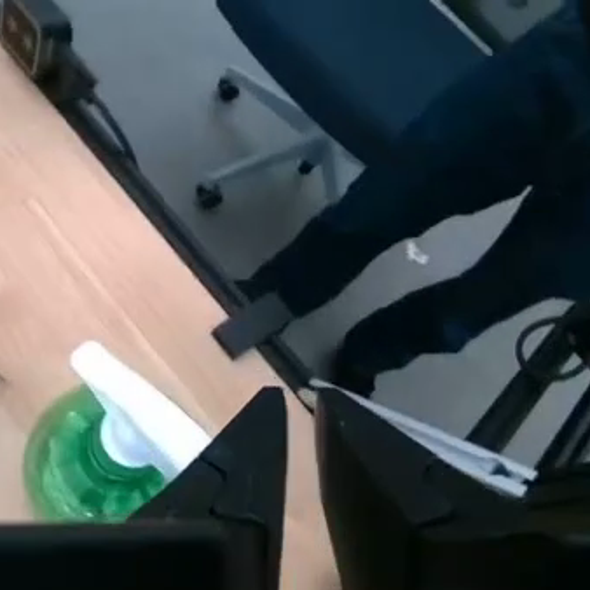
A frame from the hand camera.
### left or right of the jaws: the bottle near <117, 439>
left

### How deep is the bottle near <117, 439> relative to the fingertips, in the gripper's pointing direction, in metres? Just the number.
0.090

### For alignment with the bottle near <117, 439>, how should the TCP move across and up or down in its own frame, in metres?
left 0.062, then down 0.061

